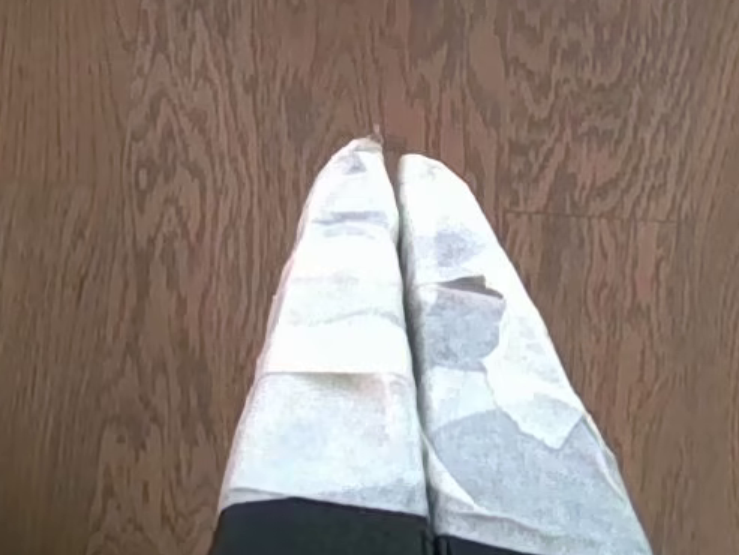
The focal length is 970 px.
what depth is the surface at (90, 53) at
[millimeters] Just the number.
653
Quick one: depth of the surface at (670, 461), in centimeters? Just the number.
64.6
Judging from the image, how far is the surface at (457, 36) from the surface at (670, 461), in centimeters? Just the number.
31.7
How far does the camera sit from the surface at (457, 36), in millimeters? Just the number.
673
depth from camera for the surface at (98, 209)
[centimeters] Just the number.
63.9
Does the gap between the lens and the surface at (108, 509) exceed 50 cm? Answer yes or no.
Yes
